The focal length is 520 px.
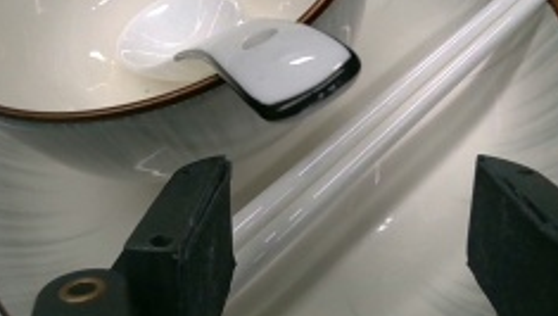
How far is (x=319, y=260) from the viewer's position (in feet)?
0.484

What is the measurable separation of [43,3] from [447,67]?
123 millimetres

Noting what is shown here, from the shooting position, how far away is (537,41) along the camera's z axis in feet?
0.487

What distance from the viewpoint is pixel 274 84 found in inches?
3.04

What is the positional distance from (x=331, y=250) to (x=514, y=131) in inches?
2.51

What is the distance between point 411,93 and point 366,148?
2.4cm

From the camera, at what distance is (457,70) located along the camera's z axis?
0.159 m

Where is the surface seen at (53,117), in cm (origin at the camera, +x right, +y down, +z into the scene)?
(-4.4, -0.8, 10.2)

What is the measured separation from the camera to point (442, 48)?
16.3cm

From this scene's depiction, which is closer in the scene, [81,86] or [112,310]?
[112,310]

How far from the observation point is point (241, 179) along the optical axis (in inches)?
6.48

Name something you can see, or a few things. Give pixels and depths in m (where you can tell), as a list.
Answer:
- spoon (271, 60): 0.082 m
- white chopsticks (438, 79): 0.161 m
- plate (461, 274)

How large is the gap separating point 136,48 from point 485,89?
11.1cm

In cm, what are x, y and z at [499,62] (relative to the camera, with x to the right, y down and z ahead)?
(6.9, -3.0, 15.9)

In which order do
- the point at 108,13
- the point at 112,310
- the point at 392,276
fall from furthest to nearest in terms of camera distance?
the point at 108,13
the point at 392,276
the point at 112,310

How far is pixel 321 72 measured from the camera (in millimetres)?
75

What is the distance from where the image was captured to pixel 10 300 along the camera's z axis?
0.134 meters
